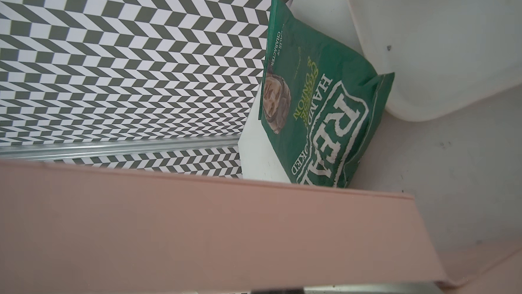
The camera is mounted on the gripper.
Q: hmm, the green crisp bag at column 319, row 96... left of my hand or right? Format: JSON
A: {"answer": "right"}
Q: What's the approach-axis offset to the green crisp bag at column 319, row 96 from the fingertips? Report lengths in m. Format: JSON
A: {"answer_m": 0.138}
